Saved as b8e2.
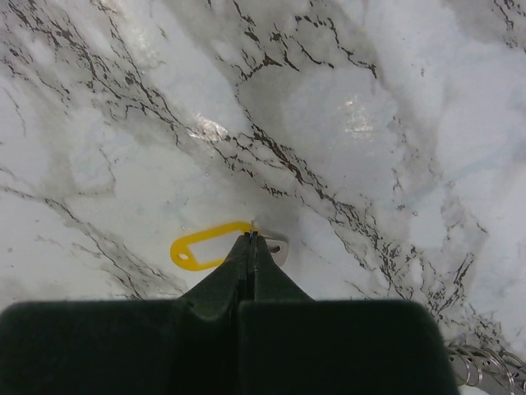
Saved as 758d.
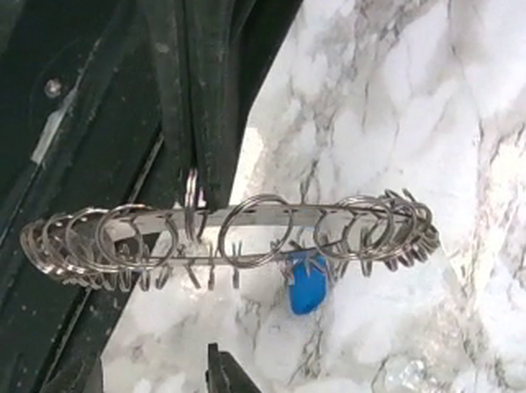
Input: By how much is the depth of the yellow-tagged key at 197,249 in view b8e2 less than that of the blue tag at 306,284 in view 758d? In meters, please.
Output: 0.195 m
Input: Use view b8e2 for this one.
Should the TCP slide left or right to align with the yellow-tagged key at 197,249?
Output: left
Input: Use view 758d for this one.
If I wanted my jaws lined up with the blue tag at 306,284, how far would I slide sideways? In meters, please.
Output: 0.079 m to the right
